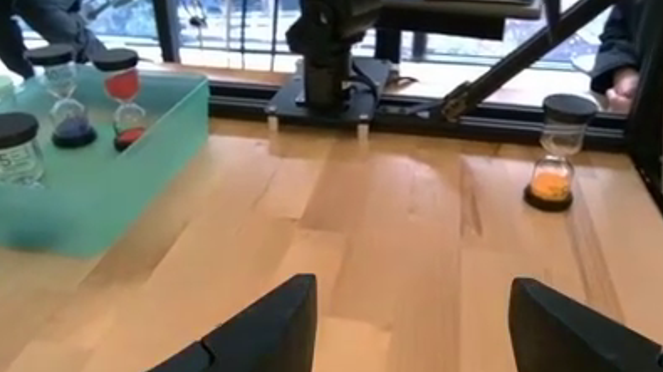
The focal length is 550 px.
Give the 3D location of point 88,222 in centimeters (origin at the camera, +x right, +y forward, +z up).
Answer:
(-18.4, 42.2, -2.8)

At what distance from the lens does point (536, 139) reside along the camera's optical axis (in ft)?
1.998

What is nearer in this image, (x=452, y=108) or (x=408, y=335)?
(x=408, y=335)

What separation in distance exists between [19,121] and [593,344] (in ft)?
1.477

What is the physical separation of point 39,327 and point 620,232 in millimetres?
471

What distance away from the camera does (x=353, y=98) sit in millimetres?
652

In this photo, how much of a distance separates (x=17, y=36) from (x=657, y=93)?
111.05 inches

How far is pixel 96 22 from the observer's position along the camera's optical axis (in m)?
3.046

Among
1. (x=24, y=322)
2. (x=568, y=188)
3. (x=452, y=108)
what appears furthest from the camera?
(x=452, y=108)

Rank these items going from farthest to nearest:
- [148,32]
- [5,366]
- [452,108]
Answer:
[148,32] → [452,108] → [5,366]

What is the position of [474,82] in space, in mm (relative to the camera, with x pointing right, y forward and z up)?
(158, 594, 113)

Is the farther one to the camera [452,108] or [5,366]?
[452,108]

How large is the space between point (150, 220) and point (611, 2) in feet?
1.583

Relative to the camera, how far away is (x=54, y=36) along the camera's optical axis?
8.495 feet

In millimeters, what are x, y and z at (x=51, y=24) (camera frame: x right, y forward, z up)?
(-1265, 2544, 732)

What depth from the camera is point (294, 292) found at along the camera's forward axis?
0.096 meters

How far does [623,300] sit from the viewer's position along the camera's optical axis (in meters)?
0.393

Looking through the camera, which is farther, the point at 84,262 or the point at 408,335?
the point at 84,262

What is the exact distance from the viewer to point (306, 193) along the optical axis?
0.523m

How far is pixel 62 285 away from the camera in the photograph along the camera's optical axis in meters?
0.414

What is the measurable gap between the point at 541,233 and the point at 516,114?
0.218 meters

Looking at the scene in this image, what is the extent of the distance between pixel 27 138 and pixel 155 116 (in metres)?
0.202

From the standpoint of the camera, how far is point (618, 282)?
1.351 feet
